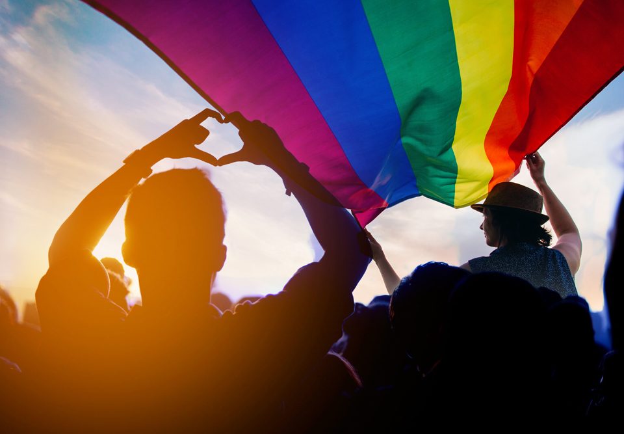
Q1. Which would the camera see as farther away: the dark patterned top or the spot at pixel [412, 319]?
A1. The dark patterned top

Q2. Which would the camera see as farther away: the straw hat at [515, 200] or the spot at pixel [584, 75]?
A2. The straw hat at [515, 200]

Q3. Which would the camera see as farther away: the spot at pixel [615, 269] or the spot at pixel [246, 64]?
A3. The spot at pixel [246, 64]

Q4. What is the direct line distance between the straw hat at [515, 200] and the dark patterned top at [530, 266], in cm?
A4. 34 centimetres

